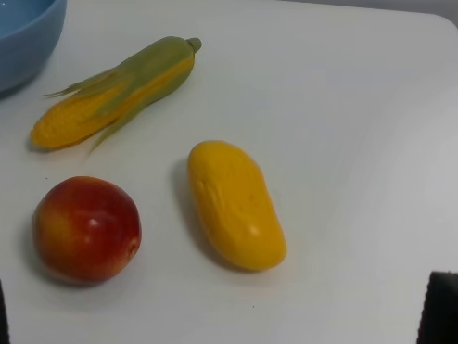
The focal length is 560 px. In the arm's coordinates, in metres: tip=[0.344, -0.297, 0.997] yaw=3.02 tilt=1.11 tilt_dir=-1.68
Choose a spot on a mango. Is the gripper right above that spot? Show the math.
Mango: at (236, 205)
Spot straight below the gripper: below the image
Offset right in the image ~ 0.014 m
Offset up in the image ~ 0.205 m
Image right, in the arm's axes = (cos(yaw), sin(yaw)) = (cos(3.02), sin(3.02)) = (-0.993, 0.121)
Image up, in the arm's axes = (-sin(yaw), cos(yaw)) = (-0.121, -0.993)
Move = offset right * image right + offset up * image up = 0.014 * (-0.993, 0.121) + 0.205 * (-0.121, -0.993) = (-0.039, -0.202) m
Goal = tip + move = (0.344, -0.297) + (-0.039, -0.202) = (0.305, -0.499) m
Distance to move = sqrt((-0.039)**2 + (-0.202)**2) = 0.206 m
Lined up (within 0.02 m)? 0.206 >= 0.02, so no
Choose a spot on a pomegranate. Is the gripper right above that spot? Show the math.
Pomegranate: at (86, 228)
Spot straight below the gripper: below the image
Offset right in the image ~ -0.090 m
Offset up in the image ~ 0.169 m
Image right, in the arm's axes = (cos(yaw), sin(yaw)) = (cos(3.02), sin(3.02)) = (-0.993, 0.121)
Image up, in the arm's axes = (-sin(yaw), cos(yaw)) = (-0.121, -0.993)
Move = offset right * image right + offset up * image up = -0.090 * (-0.993, 0.121) + 0.169 * (-0.121, -0.993) = (0.069, -0.179) m
Goal = tip + move = (0.344, -0.297) + (0.069, -0.179) = (0.413, -0.476) m
Distance to move = sqrt(0.069**2 + (-0.179)**2) = 0.192 m
Lined up (within 0.02 m)? 0.192 >= 0.02, so no
